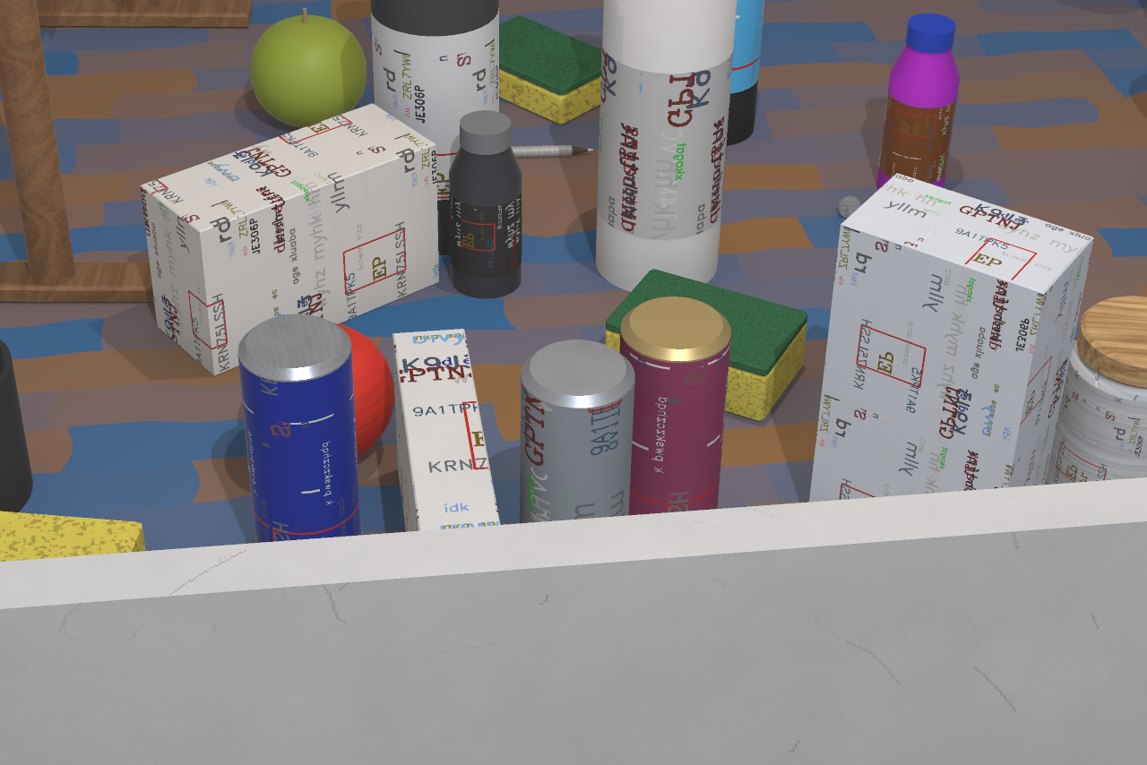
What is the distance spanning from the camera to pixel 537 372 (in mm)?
937

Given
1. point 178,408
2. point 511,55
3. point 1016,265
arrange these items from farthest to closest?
point 511,55, point 178,408, point 1016,265

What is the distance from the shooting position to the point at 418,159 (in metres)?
1.181

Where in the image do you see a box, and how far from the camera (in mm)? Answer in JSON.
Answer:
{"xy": [292, 231], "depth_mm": 1144}

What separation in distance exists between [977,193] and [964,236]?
0.408m

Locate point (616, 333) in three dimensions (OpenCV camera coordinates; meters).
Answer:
(0.024, -0.028, 1.146)

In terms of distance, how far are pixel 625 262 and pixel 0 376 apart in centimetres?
38.8

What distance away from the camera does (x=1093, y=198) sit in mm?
1339

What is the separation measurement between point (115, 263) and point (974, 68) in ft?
2.120

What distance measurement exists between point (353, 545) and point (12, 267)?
709 mm

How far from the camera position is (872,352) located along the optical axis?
981 mm

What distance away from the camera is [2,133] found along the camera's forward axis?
54.31 inches

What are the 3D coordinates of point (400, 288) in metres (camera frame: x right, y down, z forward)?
(-0.104, -0.056, 1.221)

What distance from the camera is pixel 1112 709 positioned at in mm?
642

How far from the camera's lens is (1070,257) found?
36.72 inches

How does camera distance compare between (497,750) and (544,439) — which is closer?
(497,750)

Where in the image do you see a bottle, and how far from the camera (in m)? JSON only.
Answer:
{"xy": [486, 209], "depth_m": 1.191}

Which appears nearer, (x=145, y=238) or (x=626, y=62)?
(x=626, y=62)

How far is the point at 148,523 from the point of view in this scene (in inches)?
41.38
